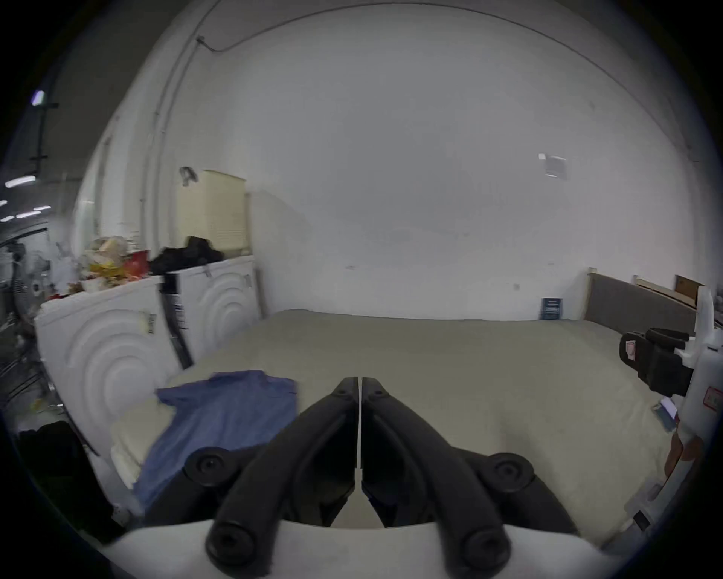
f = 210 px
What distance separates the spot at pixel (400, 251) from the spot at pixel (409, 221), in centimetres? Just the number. 16.8
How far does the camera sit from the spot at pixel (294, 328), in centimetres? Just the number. 98.5
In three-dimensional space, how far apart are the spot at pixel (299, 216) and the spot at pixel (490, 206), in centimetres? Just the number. 110.7
